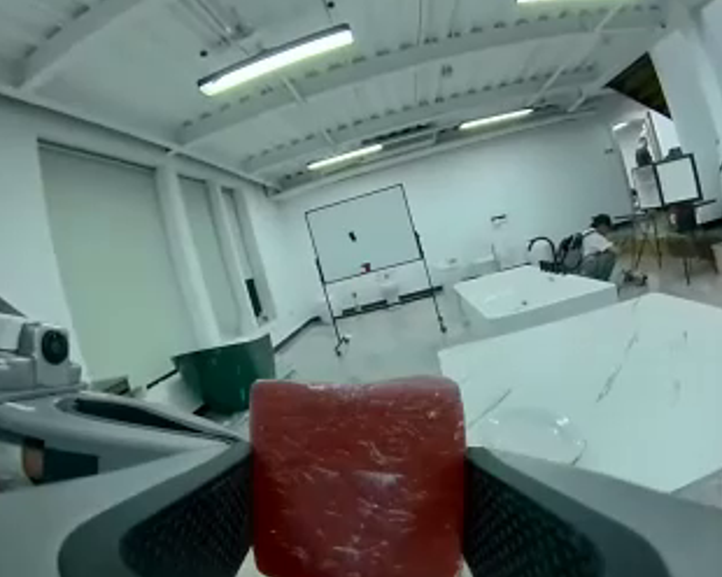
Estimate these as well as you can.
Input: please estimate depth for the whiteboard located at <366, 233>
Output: About 4105 millimetres from the camera.
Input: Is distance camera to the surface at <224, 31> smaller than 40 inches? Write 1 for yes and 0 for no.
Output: 0
